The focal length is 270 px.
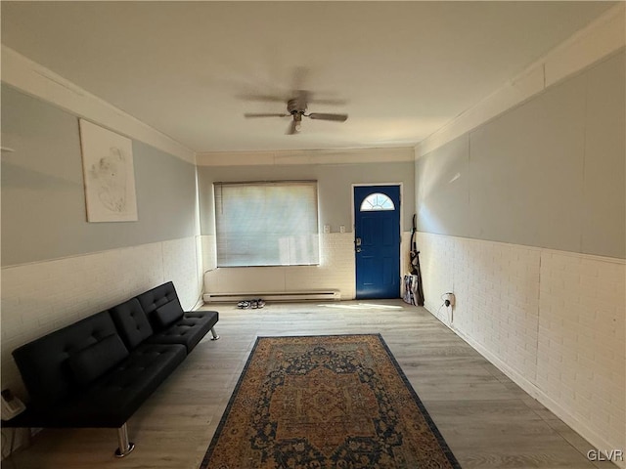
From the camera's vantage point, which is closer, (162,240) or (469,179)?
(469,179)

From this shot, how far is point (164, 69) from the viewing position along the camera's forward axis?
2139mm

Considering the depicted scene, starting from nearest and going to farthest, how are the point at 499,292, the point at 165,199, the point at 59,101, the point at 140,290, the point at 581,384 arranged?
the point at 581,384
the point at 59,101
the point at 499,292
the point at 140,290
the point at 165,199

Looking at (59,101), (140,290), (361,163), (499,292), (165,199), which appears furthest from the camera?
(361,163)

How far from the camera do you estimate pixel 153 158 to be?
11.6 feet

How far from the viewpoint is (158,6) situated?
1504 millimetres

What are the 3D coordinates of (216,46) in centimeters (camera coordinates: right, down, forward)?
(-65, -127, 186)

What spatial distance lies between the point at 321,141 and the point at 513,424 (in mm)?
3893

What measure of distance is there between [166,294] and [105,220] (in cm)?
109

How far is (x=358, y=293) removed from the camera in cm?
504

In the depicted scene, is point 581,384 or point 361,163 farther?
point 361,163

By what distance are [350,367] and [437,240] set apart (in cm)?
229

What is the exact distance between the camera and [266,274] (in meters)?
5.00

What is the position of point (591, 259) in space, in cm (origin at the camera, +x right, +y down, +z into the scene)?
(180, 16, 178)

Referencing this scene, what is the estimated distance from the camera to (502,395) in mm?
2297

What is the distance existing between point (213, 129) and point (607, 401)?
14.4 feet

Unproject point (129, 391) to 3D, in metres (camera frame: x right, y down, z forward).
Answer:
(-1.24, 1.06, 1.86)

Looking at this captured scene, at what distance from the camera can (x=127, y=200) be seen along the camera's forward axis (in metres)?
3.01

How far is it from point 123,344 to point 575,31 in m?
4.11

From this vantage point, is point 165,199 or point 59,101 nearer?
point 59,101

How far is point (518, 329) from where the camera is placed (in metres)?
2.42

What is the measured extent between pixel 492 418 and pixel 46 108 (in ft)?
13.5

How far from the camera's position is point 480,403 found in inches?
87.0
